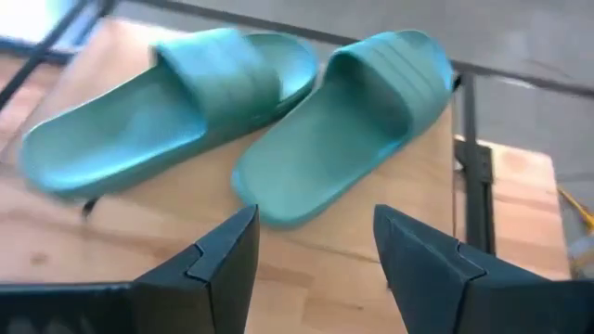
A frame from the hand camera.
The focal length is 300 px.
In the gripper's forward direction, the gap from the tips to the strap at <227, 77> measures 172 millimeters.
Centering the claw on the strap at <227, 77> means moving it 68 millimeters to the left and 37 millimeters up.
